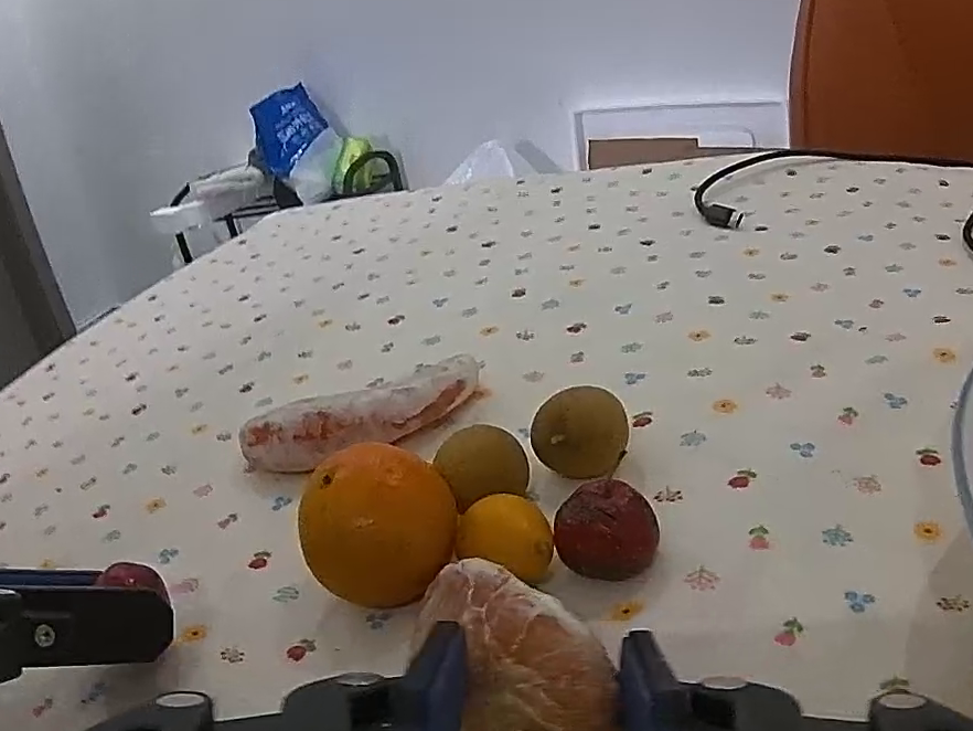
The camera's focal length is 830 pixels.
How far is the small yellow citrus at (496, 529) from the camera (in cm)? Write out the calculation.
Actual size ≈ 2.4 cm
Edges: (461, 516), (553, 550)
Size in pixels = √((553 − 461)² + (550 − 516)²) = 98 px
Depth = focal length × actual size / size in pixels = 830 × 2.4 / 98 = 20.3 cm
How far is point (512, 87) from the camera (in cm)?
171.9
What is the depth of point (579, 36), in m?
1.599
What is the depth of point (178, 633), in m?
0.213
